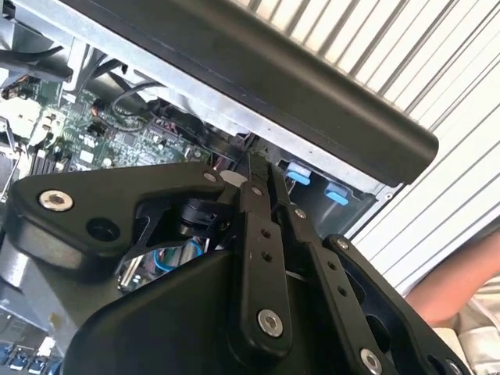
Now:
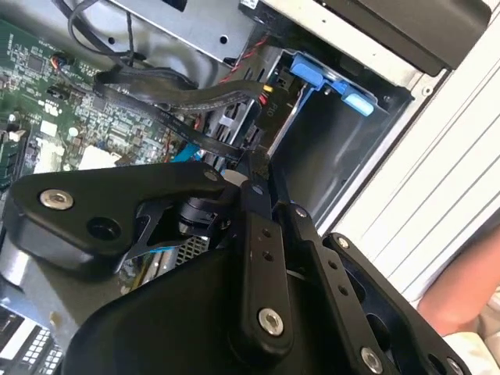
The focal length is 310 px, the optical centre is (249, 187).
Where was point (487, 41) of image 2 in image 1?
[477, 96]
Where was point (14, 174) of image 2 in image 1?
hidden
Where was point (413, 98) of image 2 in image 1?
[377, 200]
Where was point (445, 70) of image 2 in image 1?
[402, 184]
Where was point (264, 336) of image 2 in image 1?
on the gripper
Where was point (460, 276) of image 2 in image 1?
[444, 280]
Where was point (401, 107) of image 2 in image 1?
[369, 201]
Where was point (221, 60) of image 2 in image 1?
[233, 135]
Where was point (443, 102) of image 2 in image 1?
hidden
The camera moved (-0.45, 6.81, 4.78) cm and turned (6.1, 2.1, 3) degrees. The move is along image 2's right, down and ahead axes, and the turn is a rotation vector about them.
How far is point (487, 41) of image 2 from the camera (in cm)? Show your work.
In image 1: (477, 96)
Lens distortion: small
With the camera's turn undone = (477, 96) rotated by (-6.1, -2.1, -3) degrees = (450, 122)
Parallax in y = 122 - 41 = 81 px
Pixels from centre = 122 - 187 = -65 px
Depth = (focal length * move down - pixels from centre * move ahead) / parallax = (310 * 6.81 - (-65) * 4.78) / 81 = (2111.1 - (-310.7)) / 81 = 2421.8 / 81 = 29.9 cm
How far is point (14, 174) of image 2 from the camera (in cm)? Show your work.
In image 1: hidden, so can't triangulate
Estimated depth: about 30.1 cm
